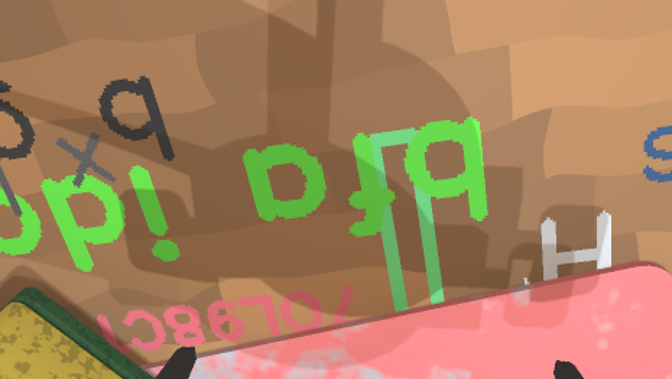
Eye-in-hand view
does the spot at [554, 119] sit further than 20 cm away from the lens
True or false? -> False.
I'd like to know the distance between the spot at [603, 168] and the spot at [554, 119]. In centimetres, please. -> 1.9 cm.
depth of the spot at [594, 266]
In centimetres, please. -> 15.0 cm.
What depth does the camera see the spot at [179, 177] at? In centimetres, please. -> 14.8 cm.
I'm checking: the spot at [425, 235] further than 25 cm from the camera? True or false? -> False.
